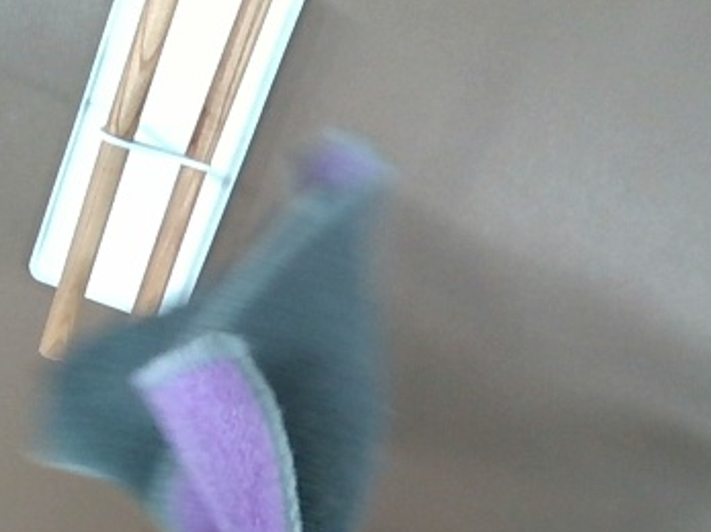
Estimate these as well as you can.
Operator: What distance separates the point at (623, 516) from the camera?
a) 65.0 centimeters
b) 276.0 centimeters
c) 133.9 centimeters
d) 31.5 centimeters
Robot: a
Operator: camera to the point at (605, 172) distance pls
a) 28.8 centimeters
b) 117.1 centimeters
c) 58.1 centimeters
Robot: c
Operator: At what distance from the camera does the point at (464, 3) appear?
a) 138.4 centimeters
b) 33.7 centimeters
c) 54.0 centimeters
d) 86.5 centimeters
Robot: c
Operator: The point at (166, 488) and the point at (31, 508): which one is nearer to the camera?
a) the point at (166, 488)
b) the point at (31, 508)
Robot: a
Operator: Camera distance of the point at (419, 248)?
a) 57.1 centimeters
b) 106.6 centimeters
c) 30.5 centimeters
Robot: a
